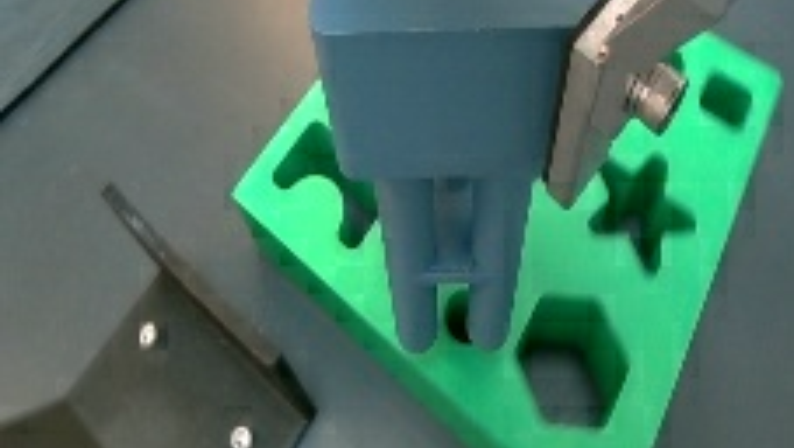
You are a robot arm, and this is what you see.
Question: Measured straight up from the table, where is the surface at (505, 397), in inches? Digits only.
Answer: 2.0

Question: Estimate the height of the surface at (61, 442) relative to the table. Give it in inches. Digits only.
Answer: 0.7

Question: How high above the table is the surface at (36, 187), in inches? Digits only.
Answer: 0.0

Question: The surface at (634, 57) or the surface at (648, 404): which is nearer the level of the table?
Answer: surface at (648, 404)

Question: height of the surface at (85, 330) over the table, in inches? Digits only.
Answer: 0.0

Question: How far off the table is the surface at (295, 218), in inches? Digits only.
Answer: 1.9

